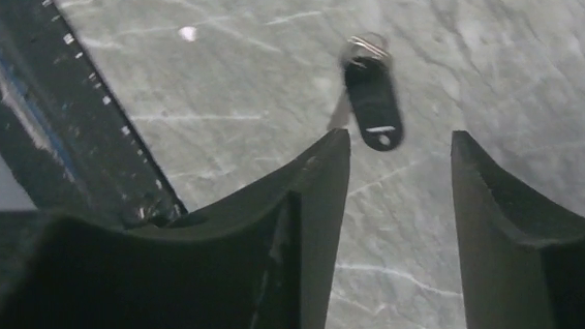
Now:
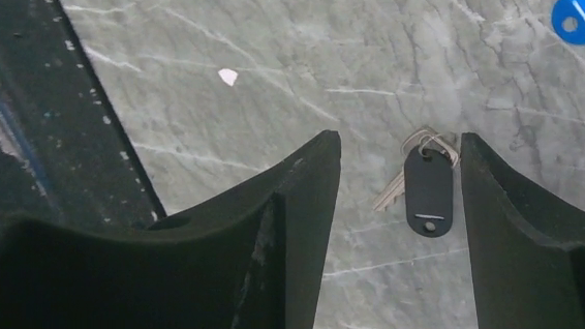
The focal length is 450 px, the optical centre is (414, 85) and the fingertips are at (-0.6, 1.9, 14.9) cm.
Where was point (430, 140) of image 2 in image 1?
[362, 48]
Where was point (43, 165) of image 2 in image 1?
[69, 154]
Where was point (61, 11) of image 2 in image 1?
[57, 10]
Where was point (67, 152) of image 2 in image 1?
[84, 138]
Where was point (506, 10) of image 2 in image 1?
out of view
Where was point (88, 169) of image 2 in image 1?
[102, 150]
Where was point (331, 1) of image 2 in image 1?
out of view
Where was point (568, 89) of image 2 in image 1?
out of view
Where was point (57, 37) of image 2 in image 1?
[59, 34]
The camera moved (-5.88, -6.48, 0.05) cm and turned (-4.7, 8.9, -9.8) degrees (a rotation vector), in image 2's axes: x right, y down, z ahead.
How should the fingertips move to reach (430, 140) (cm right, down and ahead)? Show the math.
Same point in image 1: (362, 48)
Lens distortion: small
Corrected for the turn = (362, 48) rotated by (4.7, -8.9, 9.8) degrees = (299, -6)
Parallax in y = -6 − 140 = -146 px
Pixels from centre = -6 − 85 = -91 px
Depth = (focal length × move down − pixels from centre × move ahead) ÷ parallax = (450 × (-6.48) − (-91) × 0.05) ÷ (-146) = (-2916 − (-4.55)) ÷ (-146) = -2911.45 ÷ (-146) = 19.9 cm
Right of the camera = (x − centre x) × depth ÷ focal length = (430 − 414) × 19.9 ÷ 450 = 0.7 cm
Down from the camera = (y − centre y) × depth ÷ focal length = (140 − 85) × 19.9 ÷ 450 = 2.4 cm
From the fingertips = (right, down, depth) − fingertips = (0.7, 2.4, 19.9) − (-0.6, 1.9, 14.9) = (1.3, 0.5, 5.0) cm
Between the fingers? no
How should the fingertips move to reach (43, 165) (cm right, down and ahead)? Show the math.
Same point in image 1: (69, 154)
Lens distortion: small
Corrected for the turn = (69, 154) rotated by (4.7, -8.9, 9.8) degrees = (-61, 49)
Parallax in y = 49 − 165 = -116 px
Pixels from centre = 49 − 85 = -36 px
Depth = (focal length × move down − pixels from centre × move ahead) ÷ parallax = (450 × (-6.48) − (-36) × 0.05) ÷ (-116) = (-2916 − (-1.8)) ÷ (-116) = -2914.2 ÷ (-116) = 25.1 cm
Right of the camera ≈ -20.9 cm
Down from the camera ≈ 4.5 cm
From the fingertips = (right, down, depth) − fingertips = (-20.9, 4.5, 25.1) − (-0.6, 1.9, 14.9) = (-20.3, 2.6, 10.2) cm
Between the fingers? no
